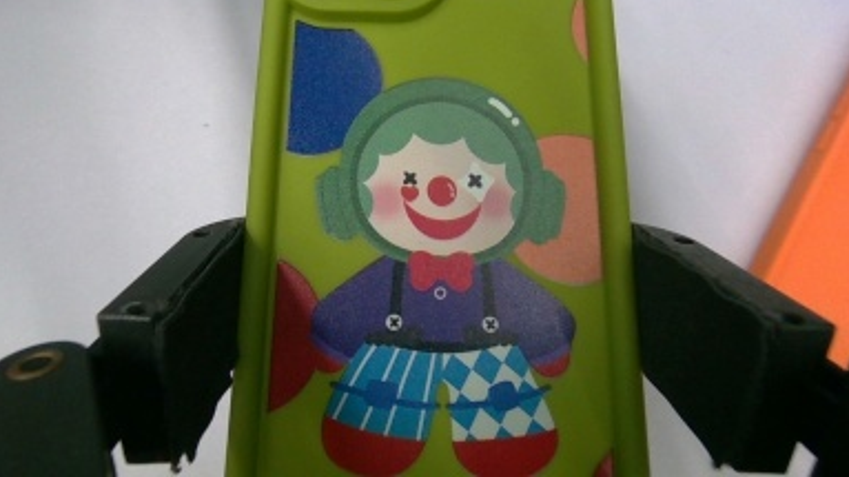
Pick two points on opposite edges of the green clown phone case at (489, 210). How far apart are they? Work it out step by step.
Actual size ≈ 6.5 cm
Opposite edges: (249, 210), (626, 210)
Apparent size = 626 − 249 = 377 px
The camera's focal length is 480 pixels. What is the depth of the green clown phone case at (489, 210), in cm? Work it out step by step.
Distance = focal length × actual size ÷ apparent size = 480 × 6.5 ÷ 377 = 8.3 cm
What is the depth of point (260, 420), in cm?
7.7
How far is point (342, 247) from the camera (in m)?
0.083
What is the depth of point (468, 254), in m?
0.083
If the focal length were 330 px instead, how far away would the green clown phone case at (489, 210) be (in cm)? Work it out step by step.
Distance = focal length × actual size ÷ apparent size = 330 × 6.5 ÷ 377 = 5.7 cm
